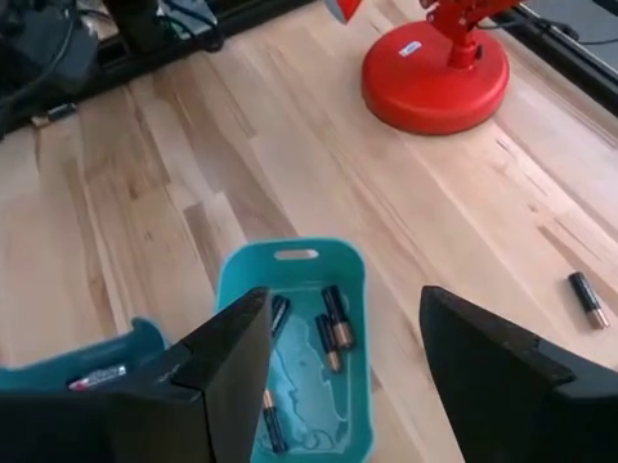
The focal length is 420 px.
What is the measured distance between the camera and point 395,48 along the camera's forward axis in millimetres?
439

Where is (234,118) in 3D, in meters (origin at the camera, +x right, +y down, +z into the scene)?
(-0.082, -0.124, 0.461)

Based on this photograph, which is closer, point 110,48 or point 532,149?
point 532,149

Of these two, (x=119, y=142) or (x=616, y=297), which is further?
(x=119, y=142)

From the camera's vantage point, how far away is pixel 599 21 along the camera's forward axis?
1666 mm

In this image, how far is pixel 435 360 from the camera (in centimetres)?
9.4

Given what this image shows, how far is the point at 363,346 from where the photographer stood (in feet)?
0.956

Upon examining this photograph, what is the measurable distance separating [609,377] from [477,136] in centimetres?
37.9

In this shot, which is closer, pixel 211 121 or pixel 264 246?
pixel 264 246

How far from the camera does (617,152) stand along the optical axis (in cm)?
37.3

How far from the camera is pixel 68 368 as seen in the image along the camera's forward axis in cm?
31.8

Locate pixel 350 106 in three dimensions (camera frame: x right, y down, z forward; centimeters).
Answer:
(4.5, -13.4, 44.7)

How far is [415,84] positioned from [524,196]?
15.0 centimetres

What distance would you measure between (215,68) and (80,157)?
0.188 meters

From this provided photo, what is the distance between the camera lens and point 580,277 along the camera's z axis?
317mm

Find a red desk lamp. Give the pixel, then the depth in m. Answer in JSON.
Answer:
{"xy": [439, 77], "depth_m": 0.409}

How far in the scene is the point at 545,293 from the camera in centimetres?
32.1

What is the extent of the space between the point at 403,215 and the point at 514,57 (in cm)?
23.5
